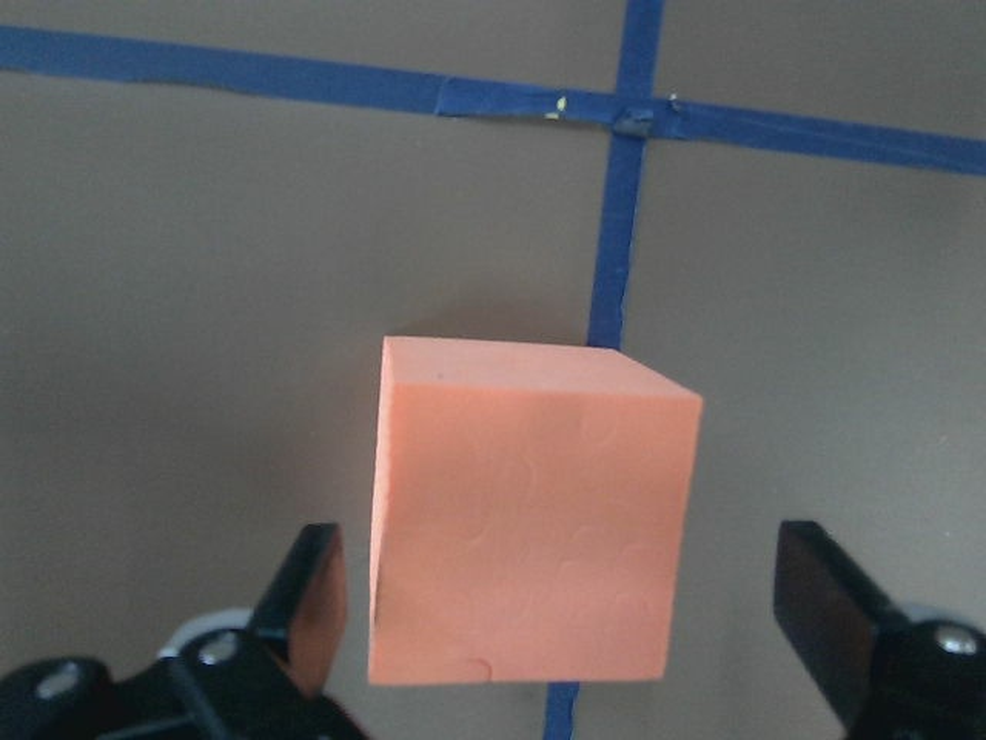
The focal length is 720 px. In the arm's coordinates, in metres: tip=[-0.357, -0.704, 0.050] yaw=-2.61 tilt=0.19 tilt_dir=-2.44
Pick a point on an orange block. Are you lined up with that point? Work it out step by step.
Orange block: pixel (535, 463)
Spot straight below the gripper: (557, 542)
Offset right in the image: about -0.008 m
Offset up in the image: about 0.024 m
Image right, in the arm's axes = (cos(yaw), sin(yaw)) = (cos(-2.61), sin(-2.61)) = (-0.862, -0.507)
Image up, in the arm's axes = (-sin(yaw), cos(yaw)) = (0.507, -0.862)
Move = offset right * image right + offset up * image up = -0.008 * (-0.862, -0.507) + 0.024 * (0.507, -0.862) = (0.019, -0.017) m
Target = tip + move = (-0.357, -0.704) + (0.019, -0.017) = (-0.338, -0.721) m
Length of the move = sqrt(0.019^2 + (-0.017)^2) = 0.025 m
Lined up (within 0.02 m)? 0.025 >= 0.02, so no
